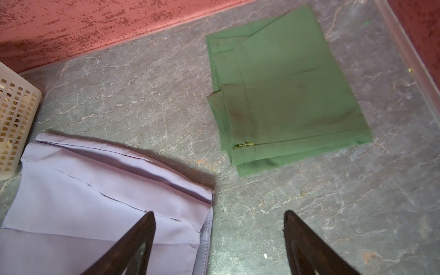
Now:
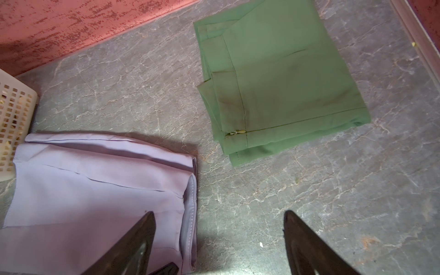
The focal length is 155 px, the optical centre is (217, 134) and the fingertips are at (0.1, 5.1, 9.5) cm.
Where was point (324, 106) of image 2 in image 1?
[330, 124]
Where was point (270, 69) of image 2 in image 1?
[279, 85]
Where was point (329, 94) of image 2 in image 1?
[334, 113]
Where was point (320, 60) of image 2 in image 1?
[326, 80]
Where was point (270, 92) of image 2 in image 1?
[278, 107]
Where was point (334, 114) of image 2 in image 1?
[339, 132]
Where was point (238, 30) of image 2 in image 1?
[249, 46]
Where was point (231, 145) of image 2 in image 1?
[239, 156]
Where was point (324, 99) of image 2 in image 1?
[329, 118]
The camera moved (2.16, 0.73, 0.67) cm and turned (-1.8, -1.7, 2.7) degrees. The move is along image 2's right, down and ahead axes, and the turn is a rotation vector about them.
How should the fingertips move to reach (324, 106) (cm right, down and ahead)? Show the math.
Same point in image 1: (330, 124)
Lens distortion: small
Corrected for the turn = (330, 124) rotated by (1.8, 1.7, -2.7) degrees = (337, 113)
Parallax in x = 337 - 324 = 13 px
Pixels from centre = 337 - 217 = 120 px
Depth = (focal length × move right - pixels from centre × move ahead) / parallax = (155 × 2.16 - 120 × 0.67) / 13 = (334.8 - 80.4) / 13 = 254.4 / 13 = 19.6 cm
Right of the camera ≈ 13.7 cm
Down from the camera ≈ -3.3 cm
From the fingertips = (right, down, depth) - fingertips = (13.7, -3.3, 19.6) - (0.1, 5.1, 9.5) = (13.6, -8.4, 10.1) cm
Between the fingers? no
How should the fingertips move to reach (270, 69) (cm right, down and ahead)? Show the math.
Same point in image 1: (279, 85)
Lens distortion: small
Corrected for the turn = (279, 85) rotated by (1.8, 1.7, -2.7) degrees = (283, 76)
Parallax in x = 283 - 270 = 13 px
Pixels from centre = 283 - 217 = 66 px
Depth = (focal length × move right - pixels from centre × move ahead) / parallax = (155 × 2.16 - 66 × 0.67) / 13 = (334.8 - 44.22) / 13 = 290.58 / 13 = 22.4 cm
Right of the camera ≈ 7.7 cm
Down from the camera ≈ -8.9 cm
From the fingertips = (right, down, depth) - fingertips = (7.7, -8.9, 22.4) - (0.1, 5.1, 9.5) = (7.6, -14.0, 12.9) cm
Between the fingers? no
